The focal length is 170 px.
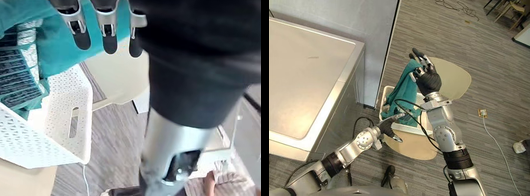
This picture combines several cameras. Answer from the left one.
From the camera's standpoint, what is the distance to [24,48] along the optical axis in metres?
0.228

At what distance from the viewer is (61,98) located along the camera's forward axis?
482 mm

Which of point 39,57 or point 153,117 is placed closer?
point 153,117

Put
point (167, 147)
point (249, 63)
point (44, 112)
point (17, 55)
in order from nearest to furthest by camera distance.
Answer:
point (249, 63)
point (167, 147)
point (17, 55)
point (44, 112)

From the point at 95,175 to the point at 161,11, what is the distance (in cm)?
161.9

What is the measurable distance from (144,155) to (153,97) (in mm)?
37

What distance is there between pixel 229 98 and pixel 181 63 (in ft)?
0.093

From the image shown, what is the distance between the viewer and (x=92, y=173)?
1.472 meters

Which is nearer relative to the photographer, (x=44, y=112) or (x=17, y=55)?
(x=17, y=55)

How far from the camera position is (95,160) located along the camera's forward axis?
5.174 ft

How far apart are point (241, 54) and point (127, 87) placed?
48.8 cm

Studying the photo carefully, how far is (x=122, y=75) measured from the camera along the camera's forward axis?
0.523 m

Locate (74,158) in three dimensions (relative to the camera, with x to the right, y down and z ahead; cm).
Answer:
(-10.3, 10.9, 32.4)

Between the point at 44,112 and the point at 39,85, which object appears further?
the point at 44,112

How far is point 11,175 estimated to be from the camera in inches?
12.84

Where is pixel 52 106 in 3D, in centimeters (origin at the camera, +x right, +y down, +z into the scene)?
(-21.3, 2.3, 47.0)

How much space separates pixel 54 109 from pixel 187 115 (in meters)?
0.456

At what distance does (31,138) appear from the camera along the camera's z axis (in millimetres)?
253

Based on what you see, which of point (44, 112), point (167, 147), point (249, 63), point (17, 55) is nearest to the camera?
point (249, 63)

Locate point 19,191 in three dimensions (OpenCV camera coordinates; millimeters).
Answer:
(-211, 175, 335)

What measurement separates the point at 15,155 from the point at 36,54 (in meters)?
0.172

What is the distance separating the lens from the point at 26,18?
0.187 metres
